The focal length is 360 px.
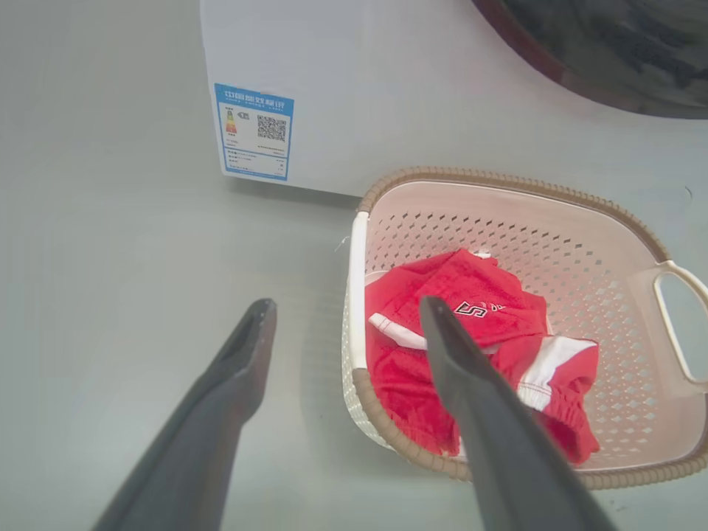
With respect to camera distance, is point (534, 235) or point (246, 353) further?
point (534, 235)

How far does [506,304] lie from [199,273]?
0.317m

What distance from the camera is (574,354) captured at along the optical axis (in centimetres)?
28.7

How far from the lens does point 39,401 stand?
29.7 centimetres

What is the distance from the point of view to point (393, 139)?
351 millimetres

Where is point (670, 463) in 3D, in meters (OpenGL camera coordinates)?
(0.220, -0.137, -0.233)

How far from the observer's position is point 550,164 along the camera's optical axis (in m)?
0.395

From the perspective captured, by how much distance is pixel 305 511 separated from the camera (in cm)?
29.8

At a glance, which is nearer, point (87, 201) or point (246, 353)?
point (246, 353)

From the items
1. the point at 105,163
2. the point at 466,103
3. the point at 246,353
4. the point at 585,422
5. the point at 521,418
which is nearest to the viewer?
the point at 521,418

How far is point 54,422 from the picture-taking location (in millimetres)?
292

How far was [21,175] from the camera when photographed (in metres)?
0.391

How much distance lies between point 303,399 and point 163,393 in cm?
12.7

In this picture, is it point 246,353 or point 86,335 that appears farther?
point 86,335

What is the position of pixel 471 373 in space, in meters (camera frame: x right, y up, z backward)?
(0.025, -0.023, -0.074)

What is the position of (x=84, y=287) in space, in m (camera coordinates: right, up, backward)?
(-0.266, -0.021, -0.350)

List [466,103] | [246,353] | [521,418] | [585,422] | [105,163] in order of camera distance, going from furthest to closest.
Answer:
[105,163] > [466,103] > [585,422] > [246,353] > [521,418]

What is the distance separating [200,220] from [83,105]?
0.228m

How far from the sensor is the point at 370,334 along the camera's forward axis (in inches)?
13.62

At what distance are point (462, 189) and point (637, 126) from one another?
0.185m

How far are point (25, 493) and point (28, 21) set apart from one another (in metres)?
0.618

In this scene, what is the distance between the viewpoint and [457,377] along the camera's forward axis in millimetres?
76

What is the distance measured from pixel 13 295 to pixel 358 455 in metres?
0.361
